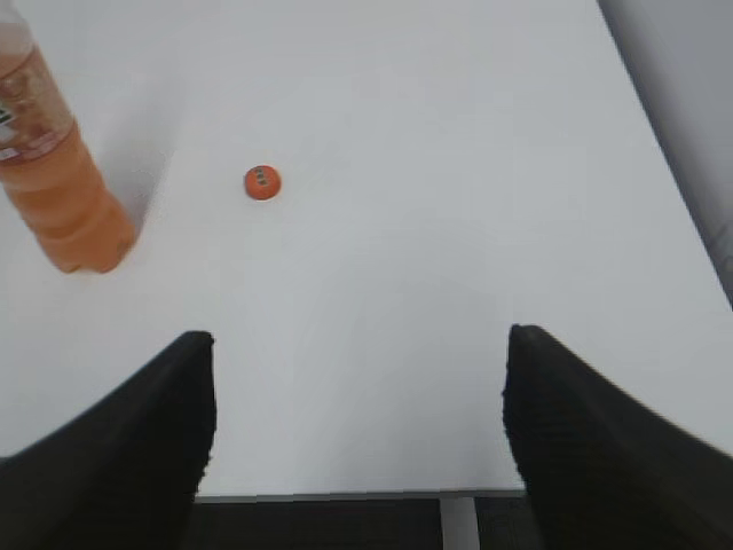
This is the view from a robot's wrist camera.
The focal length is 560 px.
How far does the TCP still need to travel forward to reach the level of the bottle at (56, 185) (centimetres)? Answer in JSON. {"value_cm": 25}
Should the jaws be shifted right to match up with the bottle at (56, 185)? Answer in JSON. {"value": false}
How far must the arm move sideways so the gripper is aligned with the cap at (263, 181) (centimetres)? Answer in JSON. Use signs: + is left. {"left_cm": 8}
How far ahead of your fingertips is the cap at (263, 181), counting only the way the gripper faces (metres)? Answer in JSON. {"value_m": 0.35}
